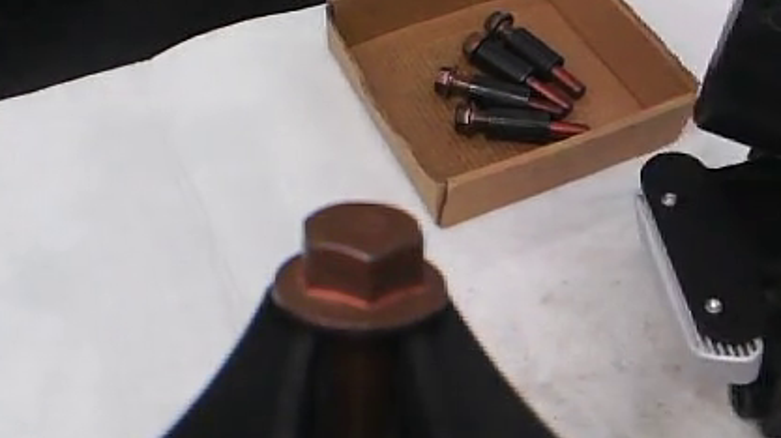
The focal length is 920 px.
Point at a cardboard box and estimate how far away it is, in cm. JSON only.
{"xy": [401, 27], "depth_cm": 58.3}
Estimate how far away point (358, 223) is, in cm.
10.4
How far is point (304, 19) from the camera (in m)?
0.59
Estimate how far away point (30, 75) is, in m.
0.56
